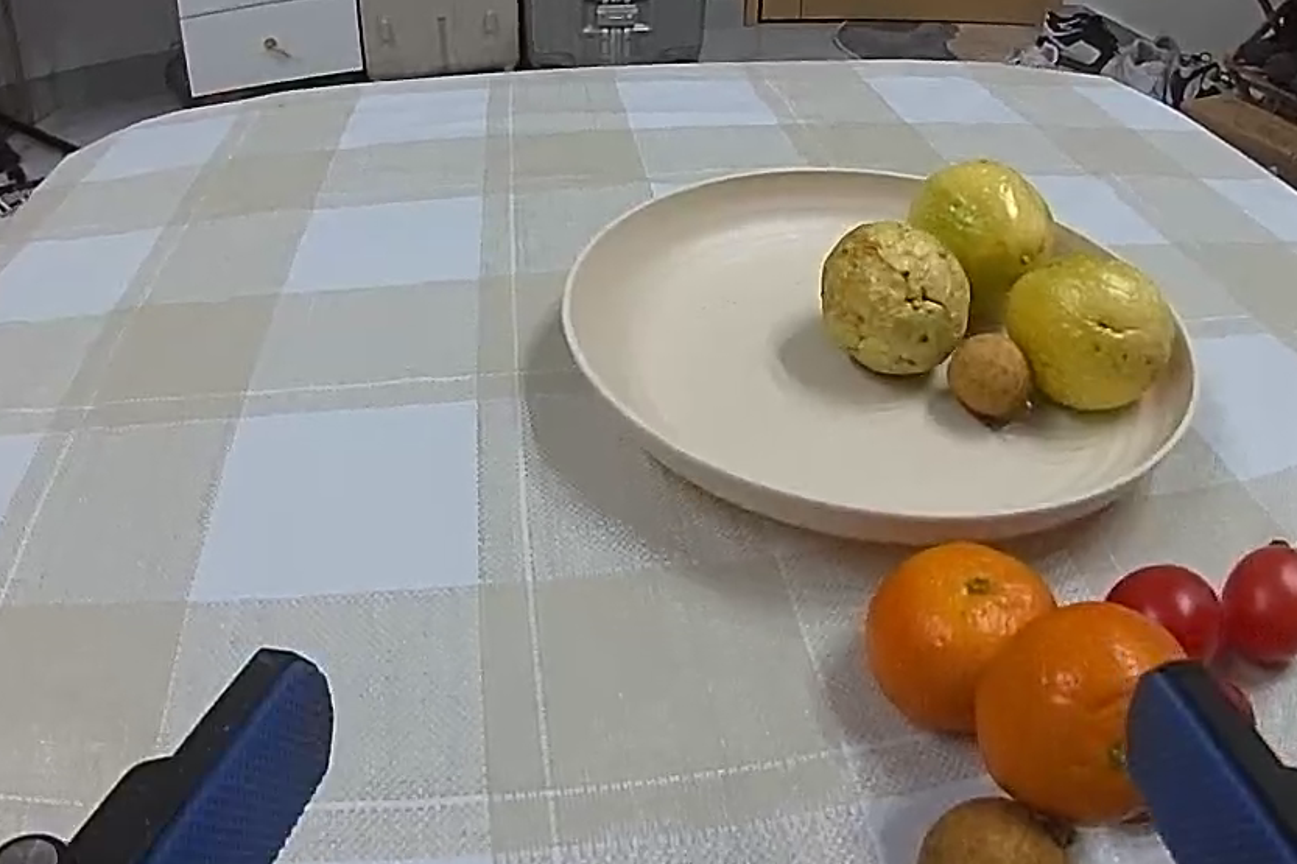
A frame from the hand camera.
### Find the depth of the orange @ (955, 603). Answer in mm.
Roughly 186 millimeters.

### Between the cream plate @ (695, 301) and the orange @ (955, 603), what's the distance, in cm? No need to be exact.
Roughly 17 centimeters.

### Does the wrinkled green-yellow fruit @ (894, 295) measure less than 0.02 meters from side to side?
Nope.

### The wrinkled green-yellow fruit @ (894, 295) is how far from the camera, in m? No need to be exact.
Roughly 0.27 meters.

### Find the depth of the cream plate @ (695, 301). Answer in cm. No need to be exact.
Roughly 33 centimeters.

